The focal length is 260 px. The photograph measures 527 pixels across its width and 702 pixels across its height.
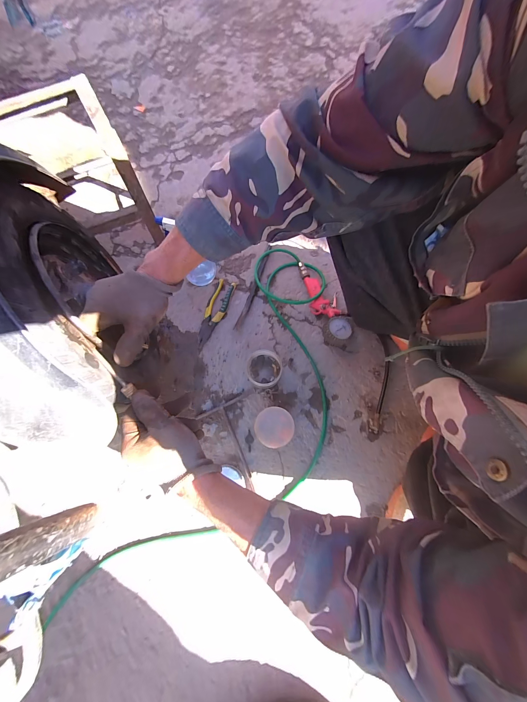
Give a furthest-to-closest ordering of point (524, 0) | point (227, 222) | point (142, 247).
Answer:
1. point (142, 247)
2. point (227, 222)
3. point (524, 0)

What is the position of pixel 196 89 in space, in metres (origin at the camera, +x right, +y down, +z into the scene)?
(-0.245, -0.961, 0.941)

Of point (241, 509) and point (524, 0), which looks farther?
point (241, 509)

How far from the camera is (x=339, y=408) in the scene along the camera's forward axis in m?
0.61

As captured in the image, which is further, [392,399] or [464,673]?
[392,399]

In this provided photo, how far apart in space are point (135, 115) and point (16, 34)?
637 mm

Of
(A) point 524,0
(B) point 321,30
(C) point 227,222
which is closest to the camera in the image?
(A) point 524,0

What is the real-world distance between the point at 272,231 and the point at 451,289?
0.724ft

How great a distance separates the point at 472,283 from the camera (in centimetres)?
20.5

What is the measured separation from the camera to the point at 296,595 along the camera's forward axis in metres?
0.26

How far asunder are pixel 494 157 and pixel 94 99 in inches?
26.74

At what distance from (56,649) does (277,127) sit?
0.89 meters

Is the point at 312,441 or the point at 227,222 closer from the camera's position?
the point at 227,222

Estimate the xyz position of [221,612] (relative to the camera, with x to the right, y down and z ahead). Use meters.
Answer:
(-0.085, 0.533, 0.521)

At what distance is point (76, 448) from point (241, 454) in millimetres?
383

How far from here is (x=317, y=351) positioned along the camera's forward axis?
2.112 ft

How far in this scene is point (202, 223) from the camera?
31.1cm

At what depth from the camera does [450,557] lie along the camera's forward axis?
0.21 m

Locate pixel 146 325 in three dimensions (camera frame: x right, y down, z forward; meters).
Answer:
(-0.148, -0.033, 0.325)

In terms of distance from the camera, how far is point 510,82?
6.00 inches

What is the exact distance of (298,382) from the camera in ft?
2.04

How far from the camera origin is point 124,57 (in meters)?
0.98

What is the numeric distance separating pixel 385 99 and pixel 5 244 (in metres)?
0.36
